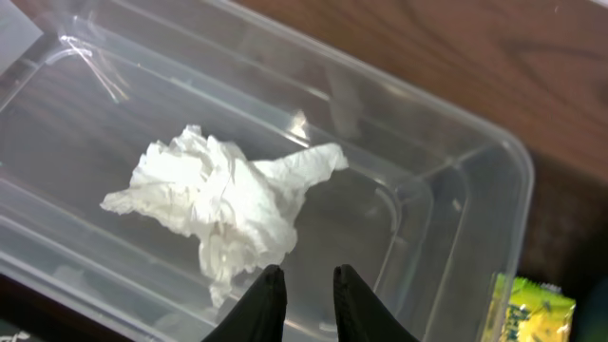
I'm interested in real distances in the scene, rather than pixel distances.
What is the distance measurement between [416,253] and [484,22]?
0.770ft

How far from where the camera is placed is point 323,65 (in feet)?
0.483

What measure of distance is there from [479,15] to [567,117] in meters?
0.124

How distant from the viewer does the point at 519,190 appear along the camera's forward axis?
0.129 m

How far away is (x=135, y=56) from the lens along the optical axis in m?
0.234

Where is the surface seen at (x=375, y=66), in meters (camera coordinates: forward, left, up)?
(0.266, -0.060, 0.091)

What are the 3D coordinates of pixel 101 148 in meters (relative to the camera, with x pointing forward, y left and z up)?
(0.217, 0.145, 0.016)

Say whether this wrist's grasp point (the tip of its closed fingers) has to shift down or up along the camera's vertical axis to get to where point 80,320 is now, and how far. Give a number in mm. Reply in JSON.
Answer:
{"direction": "down", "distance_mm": 57}

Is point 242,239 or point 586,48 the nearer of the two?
point 242,239

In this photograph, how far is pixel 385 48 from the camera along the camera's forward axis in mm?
273

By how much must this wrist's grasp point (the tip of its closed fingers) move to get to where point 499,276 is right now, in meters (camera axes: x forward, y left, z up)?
(0.026, -0.077, -0.008)

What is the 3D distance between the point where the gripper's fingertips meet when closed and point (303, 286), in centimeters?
11.5

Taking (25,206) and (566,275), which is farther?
(566,275)

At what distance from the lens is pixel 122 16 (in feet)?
0.655

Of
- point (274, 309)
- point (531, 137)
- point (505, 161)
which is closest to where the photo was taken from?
point (274, 309)

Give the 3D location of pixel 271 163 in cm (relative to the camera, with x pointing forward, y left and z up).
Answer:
(18.4, 2.1, 0.5)

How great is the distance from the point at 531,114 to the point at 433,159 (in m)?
0.157

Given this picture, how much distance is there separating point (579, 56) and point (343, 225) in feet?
0.940

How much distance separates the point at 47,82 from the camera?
0.740 ft

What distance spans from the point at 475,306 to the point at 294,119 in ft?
0.522

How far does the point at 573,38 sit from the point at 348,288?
36.7 centimetres

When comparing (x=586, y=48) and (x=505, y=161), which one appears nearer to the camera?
(x=505, y=161)

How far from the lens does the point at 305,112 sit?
20.8 centimetres

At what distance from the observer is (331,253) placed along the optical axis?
0.691ft

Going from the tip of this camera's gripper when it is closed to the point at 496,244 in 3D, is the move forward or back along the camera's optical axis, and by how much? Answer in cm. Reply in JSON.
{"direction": "forward", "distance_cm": 3.3}

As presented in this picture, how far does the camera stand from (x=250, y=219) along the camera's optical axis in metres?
0.174

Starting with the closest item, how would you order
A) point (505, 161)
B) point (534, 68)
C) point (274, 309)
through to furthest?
point (274, 309), point (505, 161), point (534, 68)
